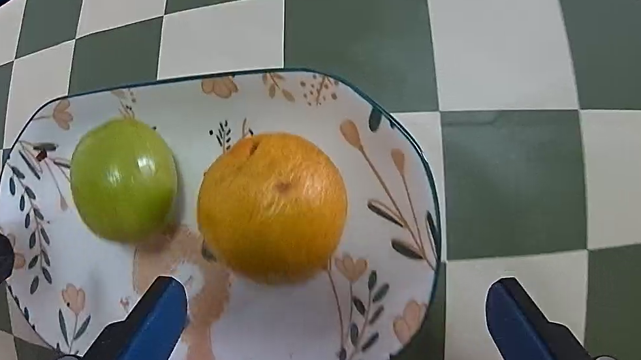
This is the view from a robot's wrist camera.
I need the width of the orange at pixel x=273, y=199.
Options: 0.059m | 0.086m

0.059m

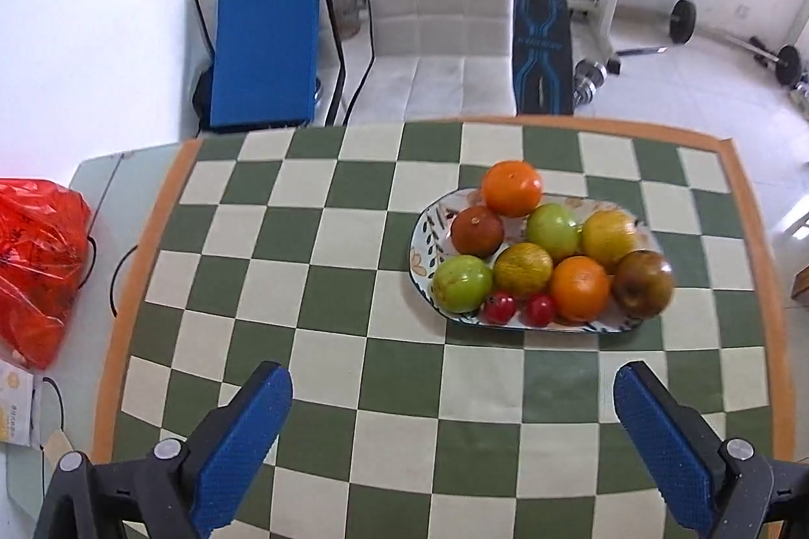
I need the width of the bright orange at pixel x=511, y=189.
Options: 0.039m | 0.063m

0.063m

